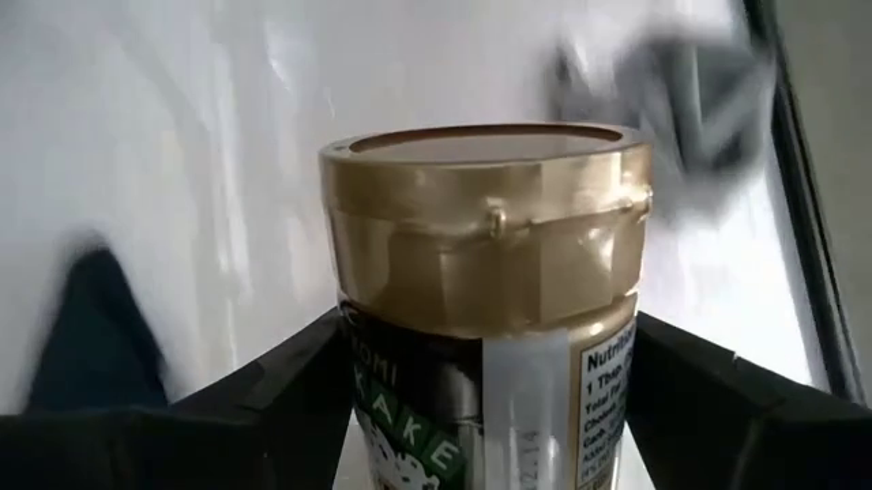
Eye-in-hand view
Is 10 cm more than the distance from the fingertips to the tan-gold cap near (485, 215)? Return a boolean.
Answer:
true
